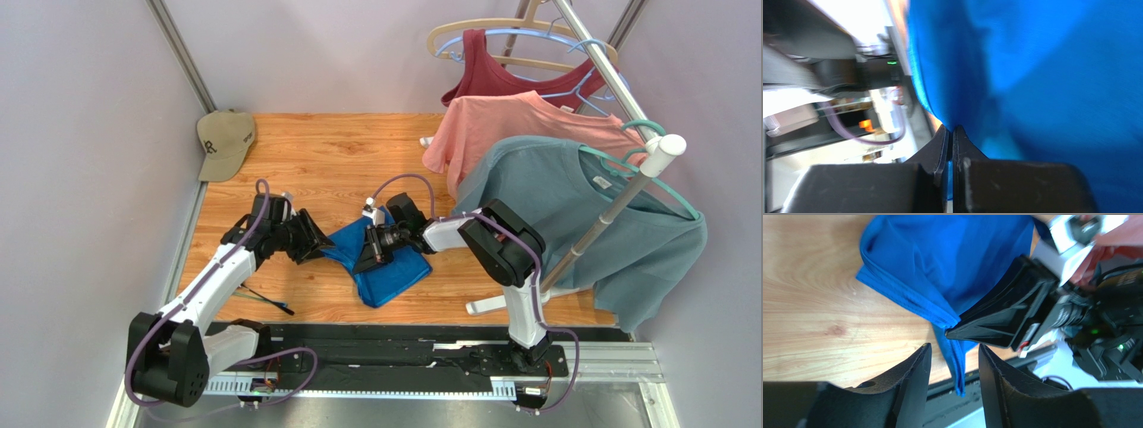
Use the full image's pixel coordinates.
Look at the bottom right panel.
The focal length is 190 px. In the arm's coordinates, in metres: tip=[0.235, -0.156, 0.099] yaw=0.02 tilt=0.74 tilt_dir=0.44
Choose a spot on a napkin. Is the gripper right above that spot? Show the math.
Napkin: at (941, 263)
Where the gripper would land: (900, 303)
Error right in the picture: about 0.055 m
Error up in the picture: about 0.033 m
Picture right, in the arm's axes = (cos(yaw), sin(yaw)) = (cos(0.02), sin(0.02)) = (1.000, 0.020)
Picture up, in the arm's axes = (-sin(yaw), cos(yaw)) = (-0.020, 1.000)
Move = error right * picture right + error up * picture up = 0.055 * (1.000, 0.020) + 0.033 * (-0.020, 1.000) = (0.054, 0.034) m
New position = tip + move = (0.235, -0.156) + (0.054, 0.034) = (0.289, -0.122) m
Length of the move = sqrt(0.054^2 + 0.034^2) = 0.064 m
Lined up (within 0.02 m)? 0.064 >= 0.02, so no
